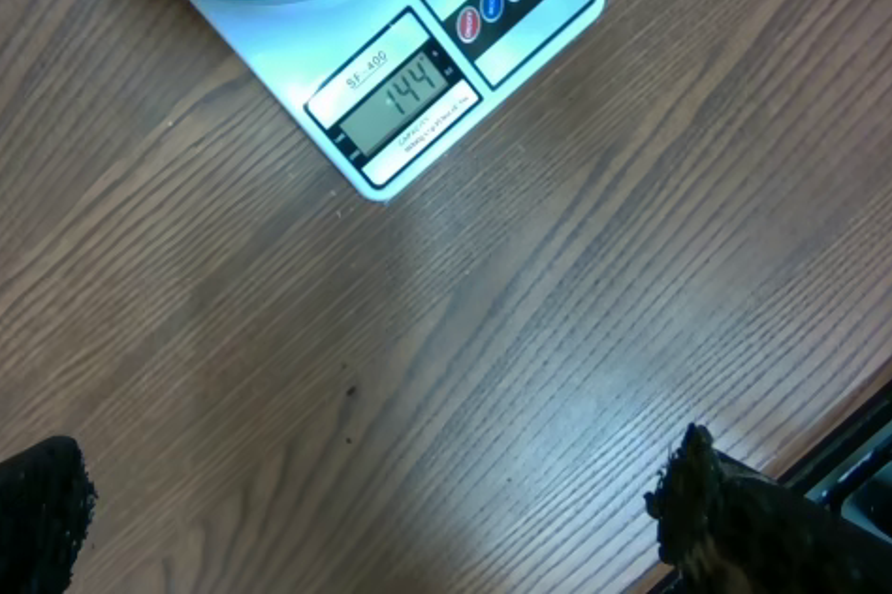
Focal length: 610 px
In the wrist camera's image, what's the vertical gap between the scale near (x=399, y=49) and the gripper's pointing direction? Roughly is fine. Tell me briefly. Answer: A correction of 3 centimeters up.
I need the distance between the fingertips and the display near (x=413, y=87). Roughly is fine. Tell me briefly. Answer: About 23 centimeters from the display near (x=413, y=87).
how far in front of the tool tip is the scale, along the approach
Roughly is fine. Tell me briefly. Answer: 23 centimeters.
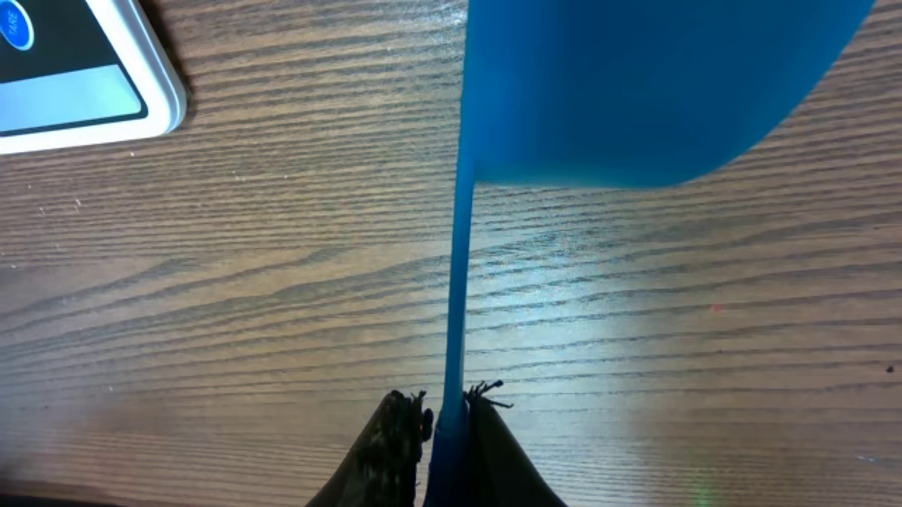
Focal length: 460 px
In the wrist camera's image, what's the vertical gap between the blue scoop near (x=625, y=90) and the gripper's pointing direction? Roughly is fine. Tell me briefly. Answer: A correction of 6 centimeters up.
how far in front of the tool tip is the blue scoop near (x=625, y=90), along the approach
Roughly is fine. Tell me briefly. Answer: 6 centimeters.
